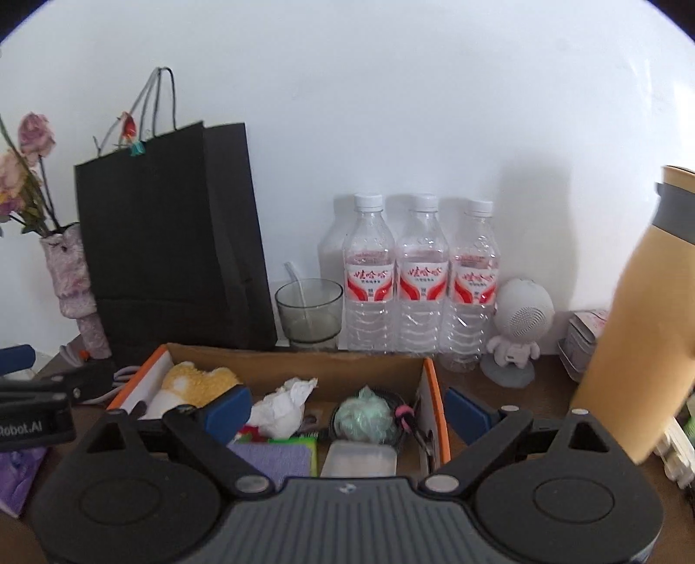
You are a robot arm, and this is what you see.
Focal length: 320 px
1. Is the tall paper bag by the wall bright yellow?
No, the bag is black.
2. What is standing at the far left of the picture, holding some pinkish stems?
A vase of flowers
3. Please tell me the depth of the cardboard box seen at (304, 365) as seen from the camera. Answer in a sentence.
The range from the camera to the cardboard box seen at (304, 365) is 353 millimeters.
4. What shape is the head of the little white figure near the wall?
Round, like a ball
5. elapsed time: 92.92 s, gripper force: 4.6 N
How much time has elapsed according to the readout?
The elapsed time is 92.92 s.
